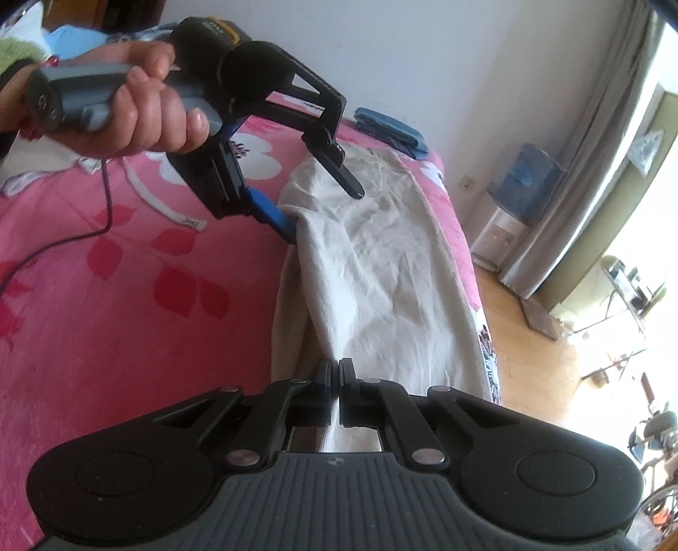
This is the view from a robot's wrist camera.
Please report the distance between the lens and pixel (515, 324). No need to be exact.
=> roughly 55 in
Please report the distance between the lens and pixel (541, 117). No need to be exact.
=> roughly 51 in
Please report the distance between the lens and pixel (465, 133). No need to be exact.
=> roughly 59 in
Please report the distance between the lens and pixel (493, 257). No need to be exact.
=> roughly 65 in
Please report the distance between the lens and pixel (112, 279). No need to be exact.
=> roughly 9 in
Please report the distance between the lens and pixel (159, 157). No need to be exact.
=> roughly 15 in
